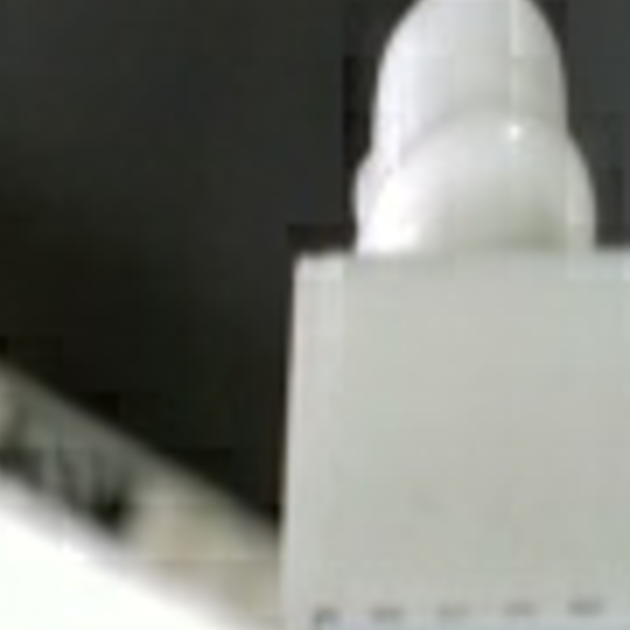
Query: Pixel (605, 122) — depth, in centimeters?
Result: Approx. 18.6 cm
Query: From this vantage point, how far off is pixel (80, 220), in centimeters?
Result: Approx. 19.1 cm
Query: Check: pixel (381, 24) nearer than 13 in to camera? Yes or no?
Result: Yes
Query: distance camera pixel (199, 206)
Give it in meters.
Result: Approx. 0.190 m
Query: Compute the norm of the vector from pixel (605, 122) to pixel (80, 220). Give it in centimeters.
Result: Approx. 9.0 cm
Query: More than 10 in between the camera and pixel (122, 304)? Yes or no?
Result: No
